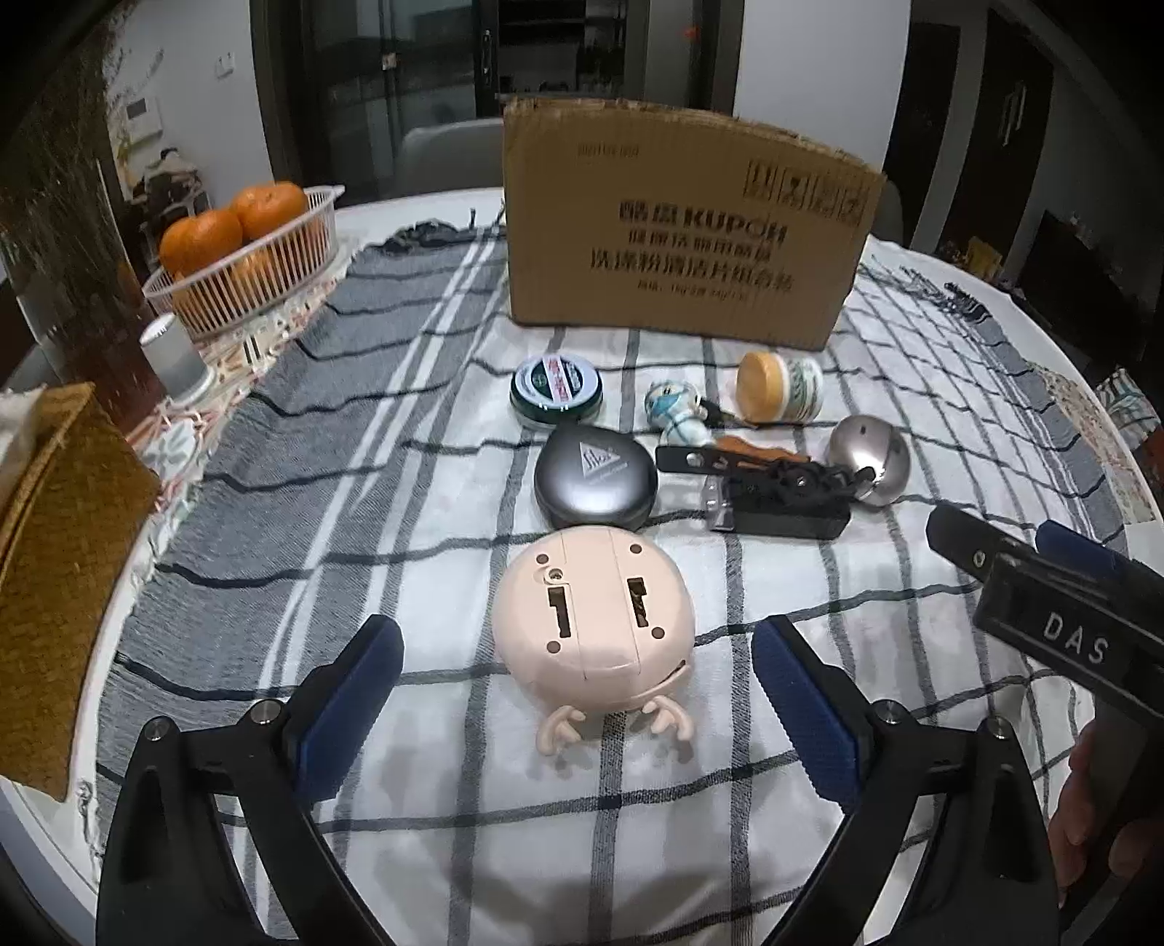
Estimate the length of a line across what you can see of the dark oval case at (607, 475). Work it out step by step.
Real size ≈ 5.2 cm
Edge pixels: (534, 475), (658, 476)
Apparent size = √((658 - 534)² + (476 - 475)²) = 124 px
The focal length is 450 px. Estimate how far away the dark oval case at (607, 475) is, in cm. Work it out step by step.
Depth = focal length × real size / apparent size = 450 × 5.2 / 124 = 18.9 cm
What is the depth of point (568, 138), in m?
0.181
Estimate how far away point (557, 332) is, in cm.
28.5
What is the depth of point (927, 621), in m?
0.165
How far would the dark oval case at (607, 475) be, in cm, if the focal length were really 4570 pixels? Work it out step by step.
Depth = focal length × real size / apparent size = 4570 × 5.2 / 124 = 191.6 cm
